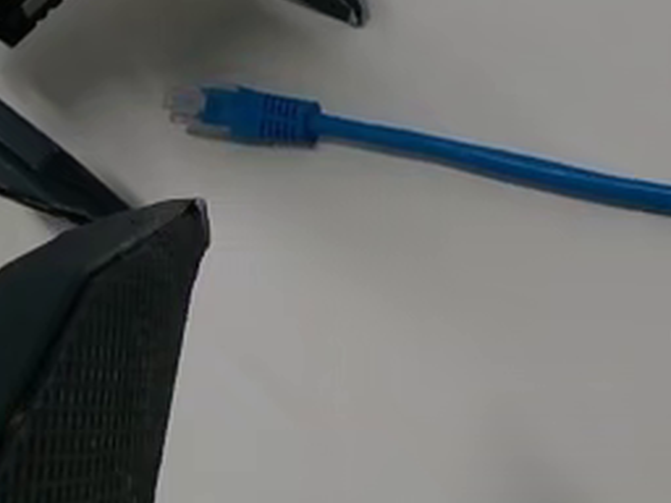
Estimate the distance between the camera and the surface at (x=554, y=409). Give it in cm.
18.5 centimetres
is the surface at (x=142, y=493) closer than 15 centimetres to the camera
yes
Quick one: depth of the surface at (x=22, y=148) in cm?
24.3 centimetres
